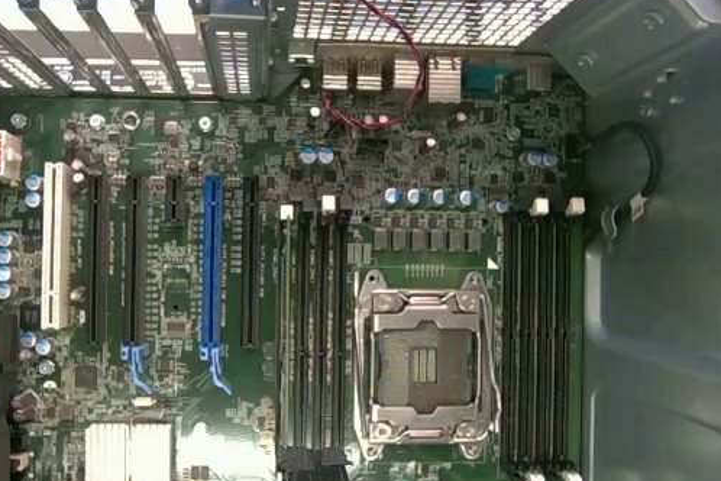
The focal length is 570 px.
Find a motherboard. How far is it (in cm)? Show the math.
Pixel: (268, 275)
Opposite edges: (23, 331), (581, 313)
Size in pixels = √((581 - 23)² + (331 - 313)²) = 558 px
Physical size ≈ 30.8 cm
Depth = focal length · physical size / size in pixels = 570 · 30.8 / 558 = 31.5 cm
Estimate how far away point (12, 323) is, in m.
0.297
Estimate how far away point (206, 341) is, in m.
0.301
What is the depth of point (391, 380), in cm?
31.2
